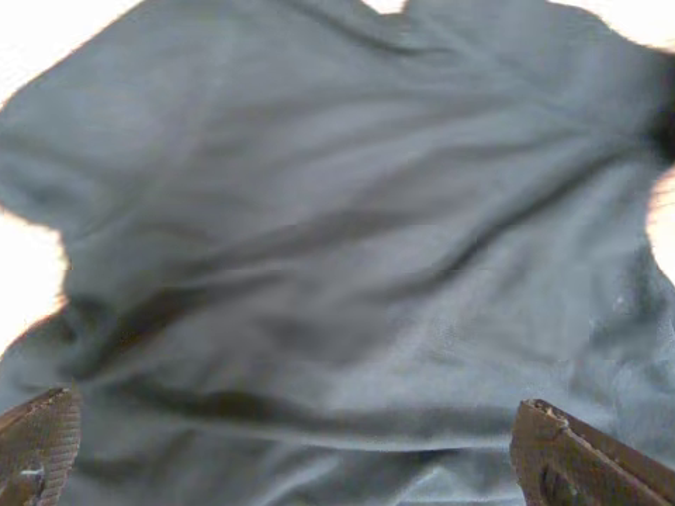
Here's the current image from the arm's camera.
Question: Which is closer: the surface at 529,97, the surface at 170,61?
1) the surface at 170,61
2) the surface at 529,97
Answer: 1

Question: Work out whether the surface at 65,239 or the surface at 49,444 is the more distant one.
1) the surface at 65,239
2) the surface at 49,444
Answer: 1

Question: I want to know how far the surface at 612,377 is from the camera.
1) 16 cm
2) 33 cm
Answer: 2

Question: Estimate the camera's range to the surface at 249,85.
1) 27 cm
2) 49 cm
3) 87 cm
Answer: 1

Question: What distance separates the surface at 158,231 from the camera?
1) 27 cm
2) 18 cm
Answer: 1

Question: Could you tell me how far apart the surface at 170,61 and the surface at 158,231 really are?
1) 6 cm
2) 10 cm
Answer: 2

